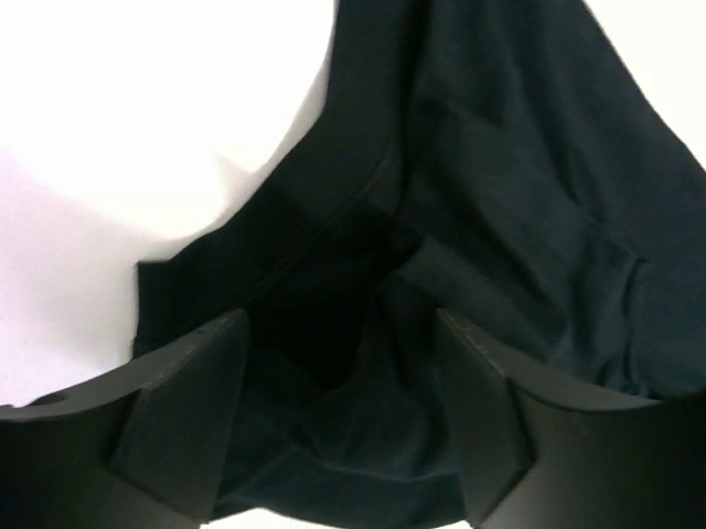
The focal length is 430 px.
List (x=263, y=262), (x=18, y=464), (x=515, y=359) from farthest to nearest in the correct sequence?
(x=263, y=262) > (x=515, y=359) > (x=18, y=464)

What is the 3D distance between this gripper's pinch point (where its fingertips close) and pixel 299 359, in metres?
0.03

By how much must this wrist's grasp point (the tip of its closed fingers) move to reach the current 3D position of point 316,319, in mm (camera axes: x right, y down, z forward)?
(-9, 2, 10)

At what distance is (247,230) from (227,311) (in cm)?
2.8

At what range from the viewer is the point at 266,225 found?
0.15 metres

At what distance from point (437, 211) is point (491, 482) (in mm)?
102

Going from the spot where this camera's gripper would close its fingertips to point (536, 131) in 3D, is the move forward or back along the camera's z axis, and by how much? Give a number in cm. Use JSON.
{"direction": "forward", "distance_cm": 2.8}

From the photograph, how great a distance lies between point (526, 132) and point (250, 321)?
0.431ft

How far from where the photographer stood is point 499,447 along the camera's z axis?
0.08 metres

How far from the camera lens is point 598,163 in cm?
19.1

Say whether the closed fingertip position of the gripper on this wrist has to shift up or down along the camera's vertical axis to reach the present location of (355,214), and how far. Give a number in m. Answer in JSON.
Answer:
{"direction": "up", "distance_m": 0.036}

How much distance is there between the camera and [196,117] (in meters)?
0.13

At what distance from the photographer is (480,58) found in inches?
6.34

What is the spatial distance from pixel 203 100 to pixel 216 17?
0.03 meters

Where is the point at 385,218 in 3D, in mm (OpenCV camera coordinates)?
(11, -19, 159)

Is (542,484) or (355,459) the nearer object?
(542,484)

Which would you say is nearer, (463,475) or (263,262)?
(463,475)

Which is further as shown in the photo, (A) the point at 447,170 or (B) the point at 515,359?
(A) the point at 447,170

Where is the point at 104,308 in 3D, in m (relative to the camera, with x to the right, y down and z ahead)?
(-0.081, 0.012, 0.137)

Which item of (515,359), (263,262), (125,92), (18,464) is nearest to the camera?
(18,464)

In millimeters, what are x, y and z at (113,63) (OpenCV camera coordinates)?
(-69, -59, 121)

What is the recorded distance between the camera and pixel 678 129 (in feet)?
0.73

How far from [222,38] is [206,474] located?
12.4 cm

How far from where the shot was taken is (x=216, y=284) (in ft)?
0.48

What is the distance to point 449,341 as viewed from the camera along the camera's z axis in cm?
12.3

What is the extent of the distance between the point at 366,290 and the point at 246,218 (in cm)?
5.0

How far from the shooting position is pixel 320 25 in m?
0.14
